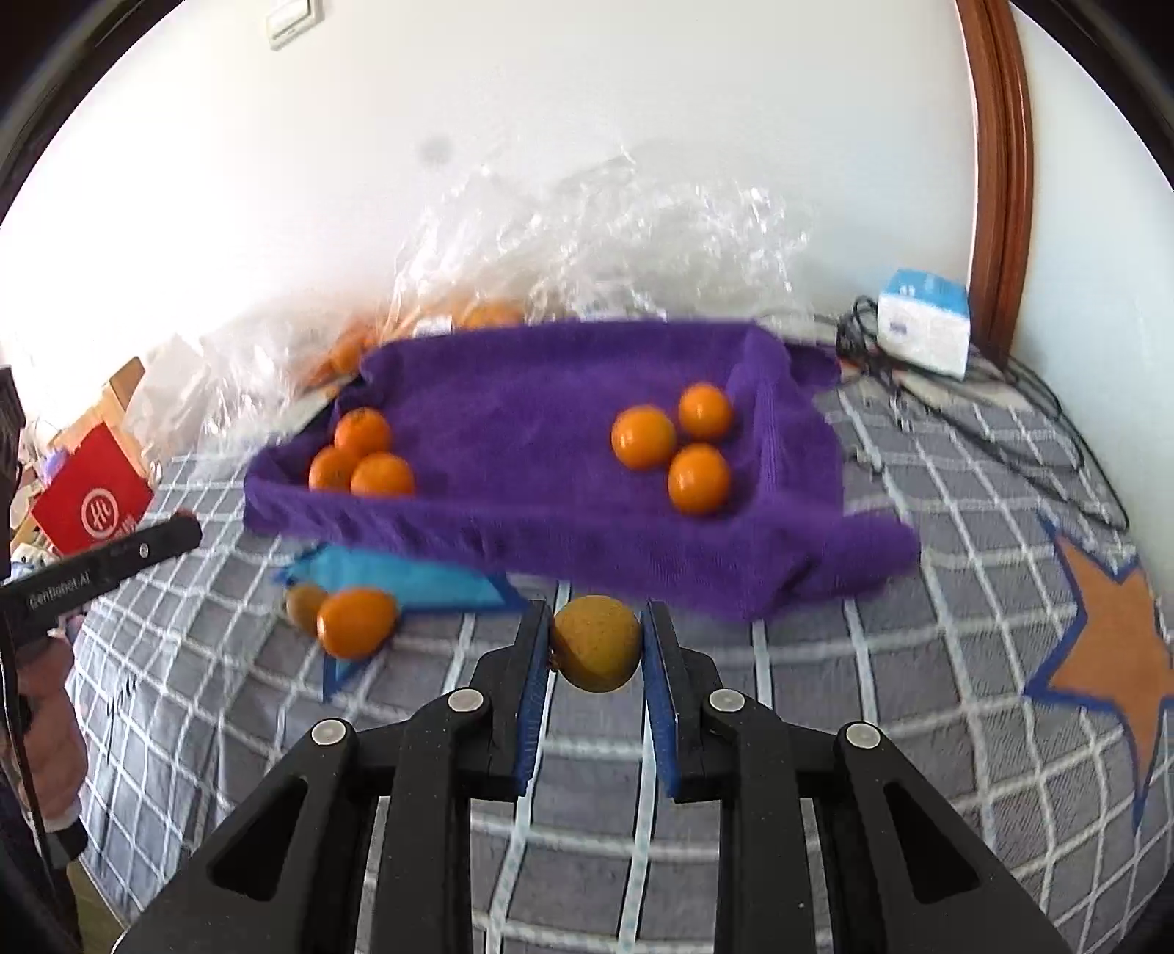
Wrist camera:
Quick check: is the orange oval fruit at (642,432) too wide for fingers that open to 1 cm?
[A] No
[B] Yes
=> [B] Yes
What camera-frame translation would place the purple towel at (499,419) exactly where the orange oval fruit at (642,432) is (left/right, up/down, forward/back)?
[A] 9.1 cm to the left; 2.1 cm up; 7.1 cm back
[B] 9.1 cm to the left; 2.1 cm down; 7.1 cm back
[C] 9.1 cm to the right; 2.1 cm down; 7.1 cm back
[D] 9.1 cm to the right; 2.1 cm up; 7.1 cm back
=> [C] 9.1 cm to the right; 2.1 cm down; 7.1 cm back
